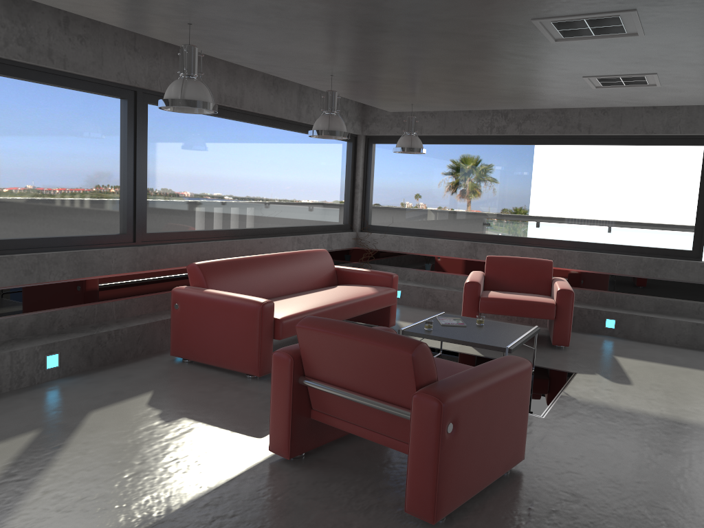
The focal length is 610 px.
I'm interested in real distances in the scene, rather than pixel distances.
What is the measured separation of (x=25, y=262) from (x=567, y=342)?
5310mm

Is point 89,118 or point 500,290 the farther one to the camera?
point 500,290

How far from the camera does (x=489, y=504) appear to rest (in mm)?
3202

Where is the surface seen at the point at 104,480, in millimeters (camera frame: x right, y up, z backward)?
(-1319, -1154, -3253)

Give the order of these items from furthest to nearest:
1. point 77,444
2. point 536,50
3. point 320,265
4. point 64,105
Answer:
point 320,265, point 64,105, point 536,50, point 77,444

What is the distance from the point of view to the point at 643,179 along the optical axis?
25.1ft

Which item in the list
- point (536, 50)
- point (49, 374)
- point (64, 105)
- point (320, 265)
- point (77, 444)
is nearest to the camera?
point (77, 444)

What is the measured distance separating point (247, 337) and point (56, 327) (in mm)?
1642

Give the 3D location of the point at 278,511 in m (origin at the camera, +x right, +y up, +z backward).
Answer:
(-0.37, -1.23, -3.03)

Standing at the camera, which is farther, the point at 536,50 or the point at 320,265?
the point at 320,265

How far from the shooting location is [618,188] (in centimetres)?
780

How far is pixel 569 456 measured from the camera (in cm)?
385

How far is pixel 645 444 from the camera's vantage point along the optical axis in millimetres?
4111

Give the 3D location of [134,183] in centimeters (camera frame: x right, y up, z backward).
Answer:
(-208, 76, -582)

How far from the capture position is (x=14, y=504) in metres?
2.97

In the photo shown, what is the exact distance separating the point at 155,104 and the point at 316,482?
13.7ft

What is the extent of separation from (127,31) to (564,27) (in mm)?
3793

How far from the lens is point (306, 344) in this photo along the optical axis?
3.40m

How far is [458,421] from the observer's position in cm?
293

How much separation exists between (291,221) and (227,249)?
1475mm

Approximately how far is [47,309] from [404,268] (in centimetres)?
530

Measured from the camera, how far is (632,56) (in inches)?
170
